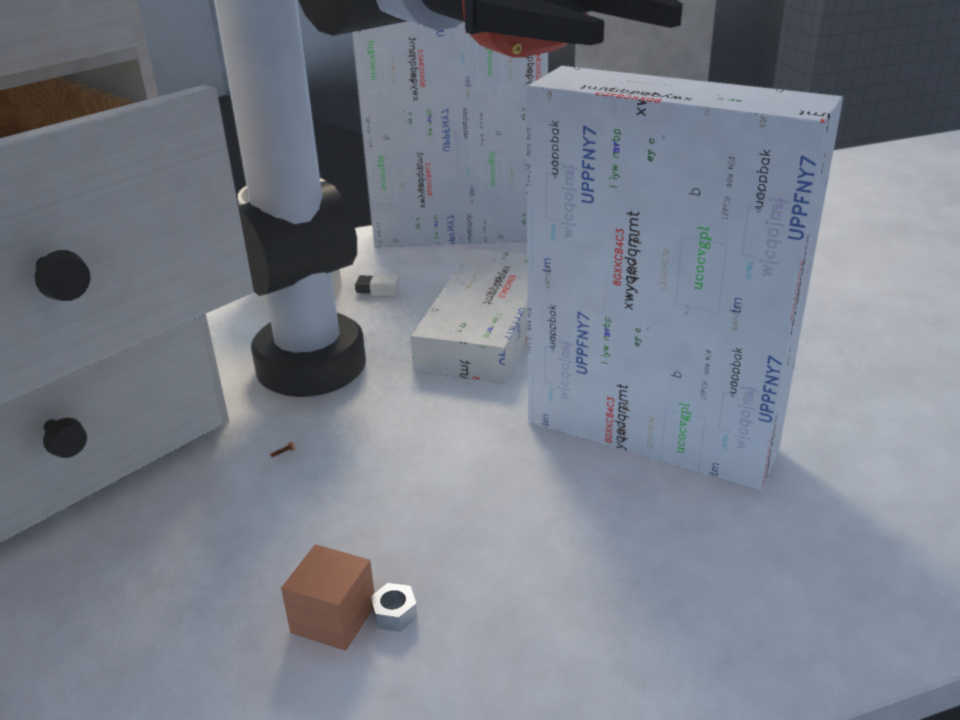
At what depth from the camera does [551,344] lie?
69.6 cm

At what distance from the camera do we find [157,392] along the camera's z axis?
0.69m

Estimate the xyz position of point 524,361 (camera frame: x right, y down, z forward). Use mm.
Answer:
(40, 1, 827)

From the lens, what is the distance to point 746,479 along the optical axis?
0.67 m

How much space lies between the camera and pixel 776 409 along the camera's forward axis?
2.080 ft

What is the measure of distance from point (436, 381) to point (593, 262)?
218mm

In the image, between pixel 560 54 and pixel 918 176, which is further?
pixel 560 54

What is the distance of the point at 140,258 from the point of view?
542 mm

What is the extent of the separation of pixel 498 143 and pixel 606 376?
0.39 metres

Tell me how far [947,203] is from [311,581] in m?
0.92

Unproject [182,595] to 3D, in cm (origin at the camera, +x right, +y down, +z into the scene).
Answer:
(-19.5, 15.4, 59.8)

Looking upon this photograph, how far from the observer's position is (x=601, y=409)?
0.70 metres

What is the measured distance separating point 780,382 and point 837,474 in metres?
0.11

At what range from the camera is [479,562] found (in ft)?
2.02

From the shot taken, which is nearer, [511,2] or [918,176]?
[511,2]

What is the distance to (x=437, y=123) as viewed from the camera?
96.6 cm

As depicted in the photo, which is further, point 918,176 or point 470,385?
point 918,176
